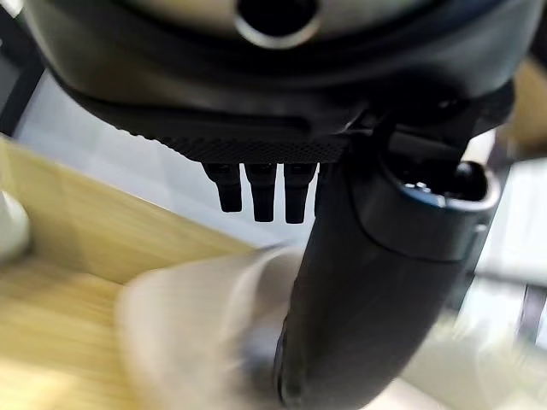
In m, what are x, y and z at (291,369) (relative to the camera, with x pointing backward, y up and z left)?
(-0.093, -0.055, -0.002)

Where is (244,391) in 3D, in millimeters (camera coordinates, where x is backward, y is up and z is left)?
(-106, -72, 17)

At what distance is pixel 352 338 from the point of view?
0.074 metres

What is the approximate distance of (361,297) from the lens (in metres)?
0.067

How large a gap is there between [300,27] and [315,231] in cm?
4.7

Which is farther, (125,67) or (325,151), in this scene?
(325,151)

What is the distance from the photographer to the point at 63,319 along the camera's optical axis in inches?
5.30

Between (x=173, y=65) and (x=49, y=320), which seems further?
(x=49, y=320)

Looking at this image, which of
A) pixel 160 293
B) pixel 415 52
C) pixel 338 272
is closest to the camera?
pixel 415 52

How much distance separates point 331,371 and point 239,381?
0.047 meters

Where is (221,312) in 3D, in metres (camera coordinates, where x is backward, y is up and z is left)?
(-0.125, -0.047, 0.031)

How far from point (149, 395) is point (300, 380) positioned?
0.069 metres

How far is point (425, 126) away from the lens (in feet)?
0.171

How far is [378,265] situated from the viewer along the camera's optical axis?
0.062 meters

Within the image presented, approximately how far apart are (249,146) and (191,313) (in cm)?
9.9

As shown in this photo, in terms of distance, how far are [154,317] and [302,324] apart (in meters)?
0.095

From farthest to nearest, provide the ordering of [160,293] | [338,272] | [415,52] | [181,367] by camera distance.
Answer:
[160,293] > [181,367] > [338,272] > [415,52]

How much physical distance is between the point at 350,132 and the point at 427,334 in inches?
2.28

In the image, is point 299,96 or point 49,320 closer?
point 299,96

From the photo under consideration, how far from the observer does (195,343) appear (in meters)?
0.121

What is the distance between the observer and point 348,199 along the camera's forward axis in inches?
2.37

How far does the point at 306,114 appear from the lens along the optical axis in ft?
0.171

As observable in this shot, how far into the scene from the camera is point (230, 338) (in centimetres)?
12.0
